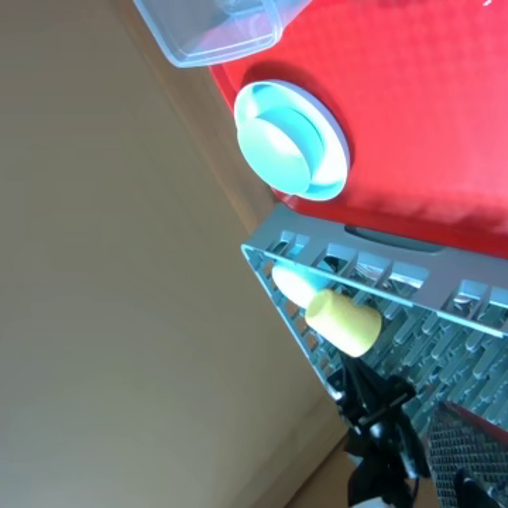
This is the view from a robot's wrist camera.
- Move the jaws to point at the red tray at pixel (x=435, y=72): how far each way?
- right by 19.8 cm, then up by 4.9 cm
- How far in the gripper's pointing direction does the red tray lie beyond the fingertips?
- 35.9 cm
